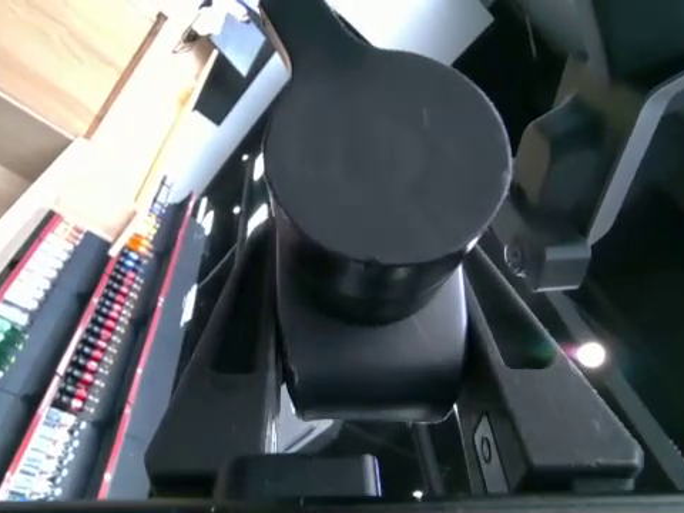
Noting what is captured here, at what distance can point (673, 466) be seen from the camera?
2474 millimetres

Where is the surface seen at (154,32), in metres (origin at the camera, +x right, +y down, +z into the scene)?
(-0.366, -0.439, 0.881)

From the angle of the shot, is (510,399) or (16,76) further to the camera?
(16,76)

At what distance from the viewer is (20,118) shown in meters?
0.906

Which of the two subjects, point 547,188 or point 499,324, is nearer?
point 499,324

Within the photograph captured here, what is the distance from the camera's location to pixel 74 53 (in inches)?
34.74

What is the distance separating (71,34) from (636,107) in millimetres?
994

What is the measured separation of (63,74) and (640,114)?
1.023 metres

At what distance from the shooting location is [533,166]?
0.242 m

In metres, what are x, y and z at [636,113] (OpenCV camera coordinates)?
(0.128, -0.063, 0.208)

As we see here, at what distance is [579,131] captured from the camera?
22.9cm

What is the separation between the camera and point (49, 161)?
0.966 metres

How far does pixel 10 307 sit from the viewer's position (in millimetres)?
2350

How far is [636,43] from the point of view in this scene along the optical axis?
21.0cm

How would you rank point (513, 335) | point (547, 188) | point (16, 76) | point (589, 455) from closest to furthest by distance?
point (589, 455), point (513, 335), point (547, 188), point (16, 76)

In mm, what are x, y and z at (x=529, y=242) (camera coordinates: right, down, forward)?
(92, -7, 234)

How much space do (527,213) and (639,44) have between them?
0.283 feet

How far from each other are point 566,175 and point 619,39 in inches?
2.45

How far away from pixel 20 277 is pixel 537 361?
120.13 inches

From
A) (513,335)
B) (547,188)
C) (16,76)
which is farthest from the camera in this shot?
(16,76)

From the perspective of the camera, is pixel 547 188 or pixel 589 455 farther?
pixel 547 188

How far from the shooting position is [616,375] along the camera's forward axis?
108.98 inches

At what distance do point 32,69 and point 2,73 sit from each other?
0.057 metres
